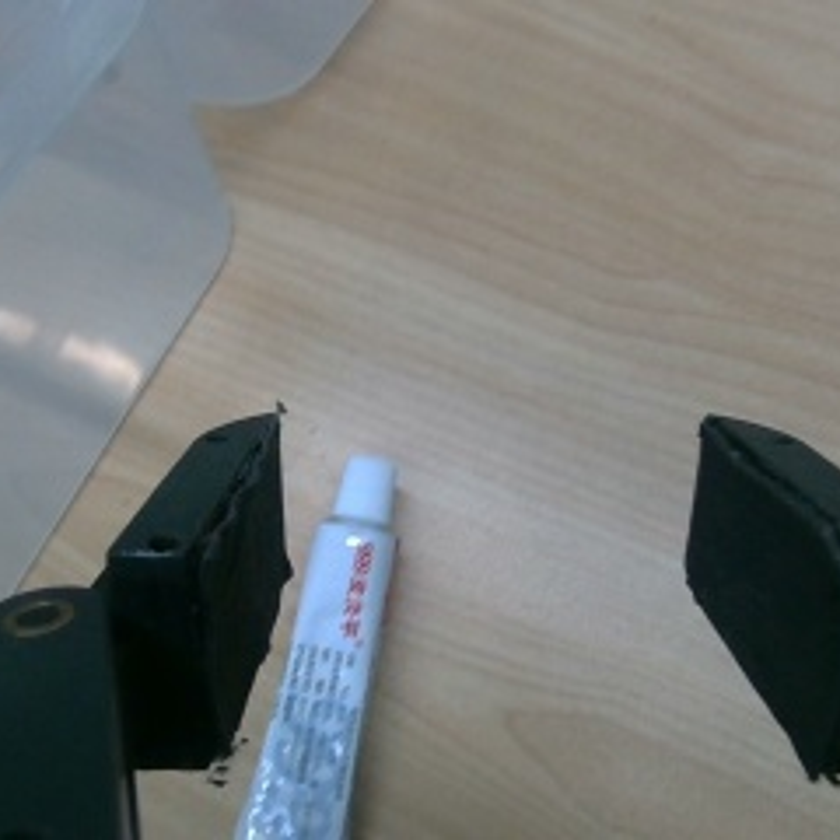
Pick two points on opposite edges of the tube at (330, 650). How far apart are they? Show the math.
Physical size ≈ 2.0 cm
Opposite edges: (291, 644), (377, 659)
Size in pixels = √((377 − 291)² + (659 − 644)²) = 87 px
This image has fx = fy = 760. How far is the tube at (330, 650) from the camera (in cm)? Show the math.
Depth = focal length × physical size ÷ size in pixels = 760 × 2.0 ÷ 87 = 17.5 cm
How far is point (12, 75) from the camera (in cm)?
13.0
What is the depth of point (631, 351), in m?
0.218
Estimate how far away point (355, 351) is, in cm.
22.0
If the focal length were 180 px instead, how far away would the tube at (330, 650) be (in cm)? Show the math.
Depth = focal length × physical size ÷ size in pixels = 180 × 2.0 ÷ 87 = 4.1 cm
